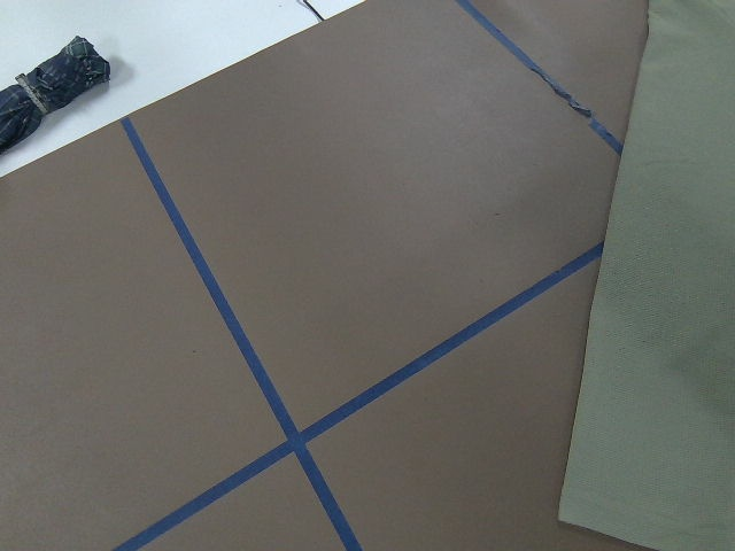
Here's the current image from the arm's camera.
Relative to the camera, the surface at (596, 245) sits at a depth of 48.0 cm.
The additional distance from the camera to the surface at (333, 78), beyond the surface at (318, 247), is 8.7 cm.
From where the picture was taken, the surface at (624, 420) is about 41.4 cm away.
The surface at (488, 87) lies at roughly 56.4 cm from the camera.
